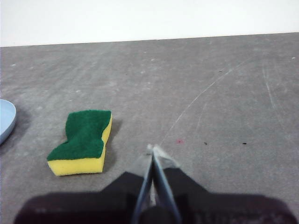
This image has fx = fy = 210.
(1) From the viewpoint of this shot, is the yellow-and-green sponge at (84, 142) under 10 cm away?
1. No 2. Yes
Solution: 1
(2) How far does point (11, 146) lie from the point of view of this shot?
1. 33 cm 2. 11 cm 3. 19 cm 4. 58 cm
Solution: 1
(3) Of point (212, 65) and point (25, 180), which has the smaller depth?
1. point (212, 65) 2. point (25, 180)
Solution: 2
(4) How far away from the viewer does point (141, 142) sit?
1. 18 cm 2. 55 cm 3. 31 cm 4. 97 cm
Solution: 3
(5) Say the depth of point (87, 87).
1. 95 cm 2. 48 cm
Solution: 2
